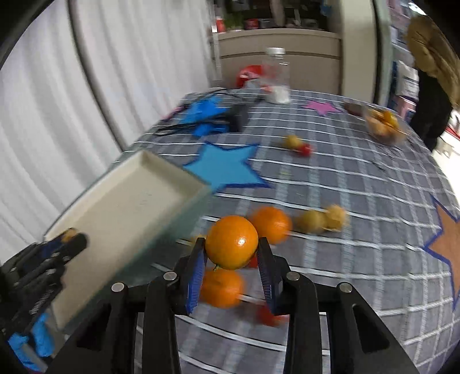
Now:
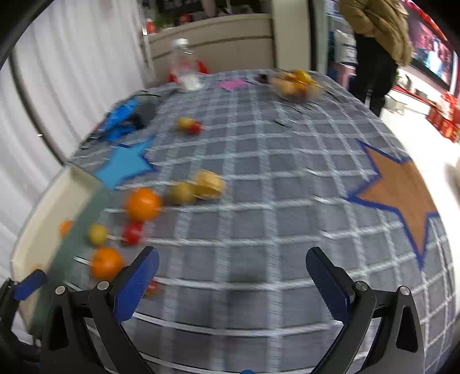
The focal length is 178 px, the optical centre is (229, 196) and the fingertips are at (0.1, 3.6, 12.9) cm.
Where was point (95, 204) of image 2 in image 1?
[197, 208]
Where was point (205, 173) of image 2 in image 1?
[336, 207]
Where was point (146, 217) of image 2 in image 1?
[274, 240]
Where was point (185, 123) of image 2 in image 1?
[293, 141]
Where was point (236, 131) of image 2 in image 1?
[342, 163]
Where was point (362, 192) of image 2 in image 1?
[431, 244]
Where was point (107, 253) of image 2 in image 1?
[229, 275]
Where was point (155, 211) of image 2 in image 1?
[286, 235]
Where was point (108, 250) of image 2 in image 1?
[229, 272]
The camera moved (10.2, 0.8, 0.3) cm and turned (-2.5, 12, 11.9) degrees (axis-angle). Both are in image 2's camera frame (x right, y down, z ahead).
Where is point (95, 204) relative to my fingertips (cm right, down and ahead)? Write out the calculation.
Same point in image 1: (197, 208)
Lens distortion: too large to triangulate
Depth by eye: about 19.3 cm
Right of the camera: about -18.4 cm
Down from the camera: about 1.0 cm
From the fingertips = (right, down, depth) - fingertips = (-18.4, 1.0, 19.3) - (0.1, 3.6, 12.9) = (-18.5, -2.6, 6.4) cm
Between the fingers? no
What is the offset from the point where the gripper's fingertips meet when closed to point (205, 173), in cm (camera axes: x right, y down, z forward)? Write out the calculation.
Same point in image 1: (336, 207)
Lens distortion: too large to triangulate
Depth by eye: about 18.2 cm
Right of the camera = (x - centre x) * depth / focal length = (205 - 229) * 18.2 / 178 = -2.5 cm
Down from the camera = (y - centre y) * depth / focal length = (173 - 196) * 18.2 / 178 = -2.4 cm
From the fingertips = (right, down, depth) - fingertips = (-2.5, -2.4, 18.2) - (0.1, 3.6, 12.9) = (-2.6, -6.0, 5.3) cm
Between the fingers? no
